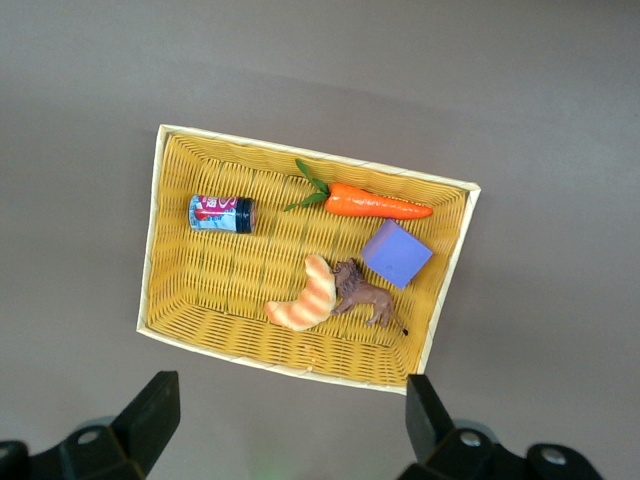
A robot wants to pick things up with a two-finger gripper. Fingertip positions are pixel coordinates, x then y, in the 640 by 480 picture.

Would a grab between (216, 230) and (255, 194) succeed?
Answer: No

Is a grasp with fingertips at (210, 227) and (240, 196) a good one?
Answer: No

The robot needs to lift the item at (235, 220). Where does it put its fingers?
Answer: [[225, 235], [226, 188]]

